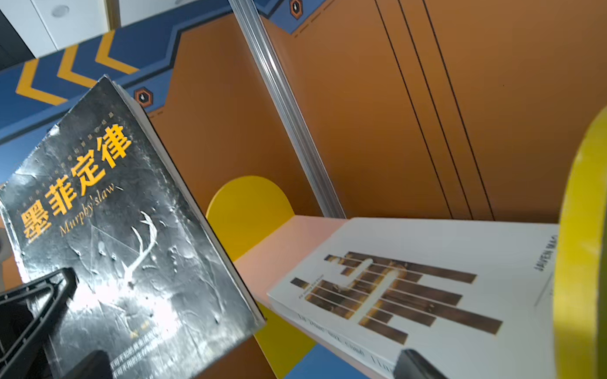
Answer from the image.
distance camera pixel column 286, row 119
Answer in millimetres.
832 millimetres or so.

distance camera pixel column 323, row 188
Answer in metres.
Depth: 0.889 metres.

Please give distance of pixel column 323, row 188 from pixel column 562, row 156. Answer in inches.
Looks like 20.3 inches.

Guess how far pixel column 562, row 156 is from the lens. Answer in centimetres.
Looks like 46.3 centimetres.

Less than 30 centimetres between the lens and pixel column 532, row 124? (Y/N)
N.

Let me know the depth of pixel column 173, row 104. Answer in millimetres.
Somewhere near 676 millimetres.

